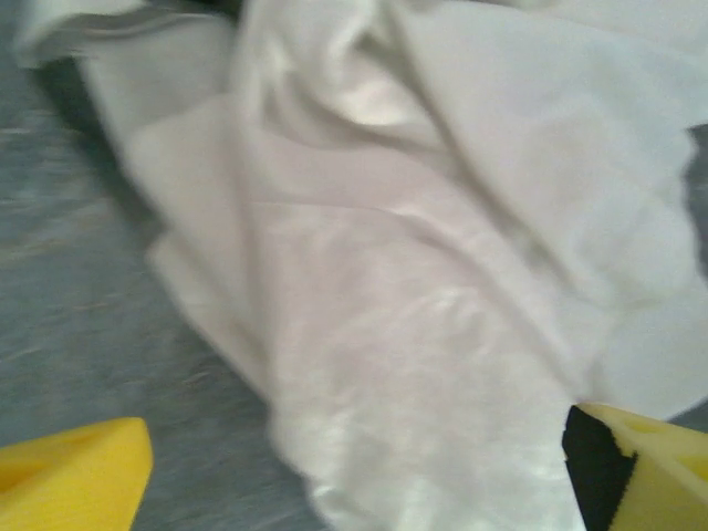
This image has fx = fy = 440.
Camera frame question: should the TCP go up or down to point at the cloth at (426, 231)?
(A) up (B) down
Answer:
A
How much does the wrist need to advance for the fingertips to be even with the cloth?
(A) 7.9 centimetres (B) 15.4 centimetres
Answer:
A
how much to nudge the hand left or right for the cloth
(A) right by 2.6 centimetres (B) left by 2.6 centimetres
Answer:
A
